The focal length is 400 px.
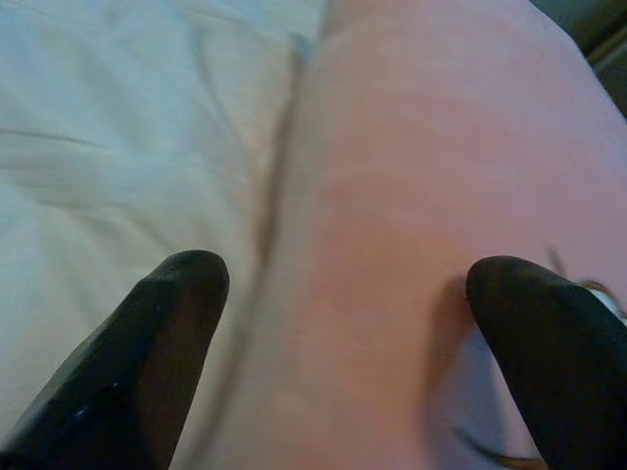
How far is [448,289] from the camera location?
0.352 ft

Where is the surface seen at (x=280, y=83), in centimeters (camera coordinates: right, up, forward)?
(-3.0, 12.3, 32.0)

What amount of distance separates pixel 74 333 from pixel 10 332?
0.022 metres

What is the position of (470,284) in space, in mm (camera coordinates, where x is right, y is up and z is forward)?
(39, -13, 98)

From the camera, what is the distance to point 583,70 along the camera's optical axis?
0.237 meters

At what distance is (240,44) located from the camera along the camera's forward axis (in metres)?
0.321

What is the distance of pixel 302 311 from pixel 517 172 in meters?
0.095

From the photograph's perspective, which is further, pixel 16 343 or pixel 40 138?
pixel 40 138

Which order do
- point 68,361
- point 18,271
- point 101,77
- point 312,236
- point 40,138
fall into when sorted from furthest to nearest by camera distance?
point 101,77, point 40,138, point 18,271, point 312,236, point 68,361

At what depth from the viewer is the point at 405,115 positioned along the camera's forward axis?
0.538 feet

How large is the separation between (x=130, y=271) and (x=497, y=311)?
0.160 m

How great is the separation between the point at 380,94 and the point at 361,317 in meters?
0.115

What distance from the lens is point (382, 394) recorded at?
0.093m

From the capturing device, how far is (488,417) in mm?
93

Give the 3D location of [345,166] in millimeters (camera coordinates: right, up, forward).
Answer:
(11, 26, 151)

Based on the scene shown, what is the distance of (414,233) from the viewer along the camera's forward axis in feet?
0.390

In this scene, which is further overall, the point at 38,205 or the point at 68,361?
the point at 38,205

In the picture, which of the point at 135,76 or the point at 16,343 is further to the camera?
the point at 135,76

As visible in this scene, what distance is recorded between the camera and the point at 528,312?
80 mm

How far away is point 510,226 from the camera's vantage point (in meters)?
0.126

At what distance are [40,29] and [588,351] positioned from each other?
29.7 cm

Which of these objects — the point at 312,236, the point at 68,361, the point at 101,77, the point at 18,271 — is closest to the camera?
the point at 68,361
